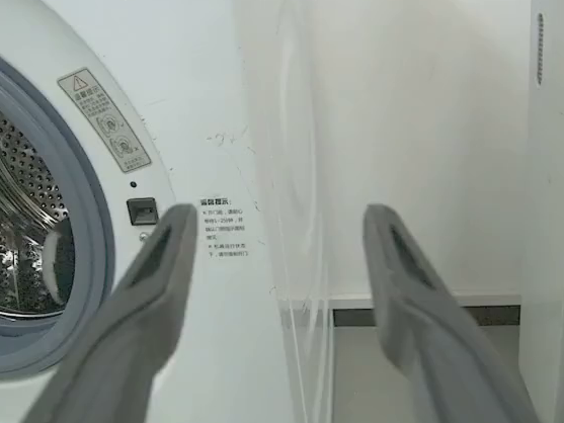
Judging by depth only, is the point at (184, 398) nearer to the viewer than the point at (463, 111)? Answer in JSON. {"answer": true}
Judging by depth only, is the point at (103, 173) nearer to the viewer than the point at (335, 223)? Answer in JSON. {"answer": true}
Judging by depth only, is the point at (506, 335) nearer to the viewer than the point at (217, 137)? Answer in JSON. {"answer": false}
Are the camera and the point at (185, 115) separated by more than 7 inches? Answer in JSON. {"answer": true}
